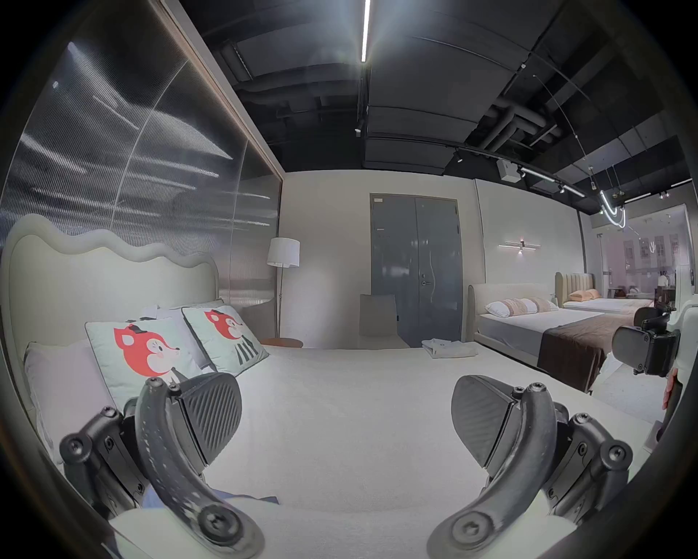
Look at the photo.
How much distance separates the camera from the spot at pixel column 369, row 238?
9.7 feet

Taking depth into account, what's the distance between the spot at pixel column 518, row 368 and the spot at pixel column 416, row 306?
7.1 feet

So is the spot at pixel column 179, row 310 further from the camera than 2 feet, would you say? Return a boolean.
true

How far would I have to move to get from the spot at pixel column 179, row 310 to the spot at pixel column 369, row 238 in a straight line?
8.3 feet

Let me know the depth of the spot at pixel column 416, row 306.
9.6 feet

